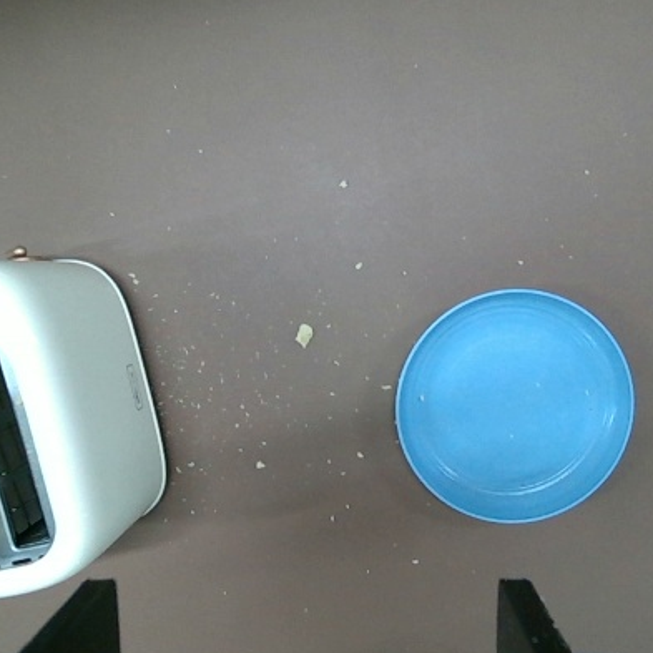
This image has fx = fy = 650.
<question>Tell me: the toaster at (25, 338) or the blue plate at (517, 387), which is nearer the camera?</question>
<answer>toaster</answer>
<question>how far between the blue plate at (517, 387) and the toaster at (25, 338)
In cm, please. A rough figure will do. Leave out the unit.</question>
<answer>38</answer>
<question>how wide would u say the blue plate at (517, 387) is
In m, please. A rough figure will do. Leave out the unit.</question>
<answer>0.20</answer>
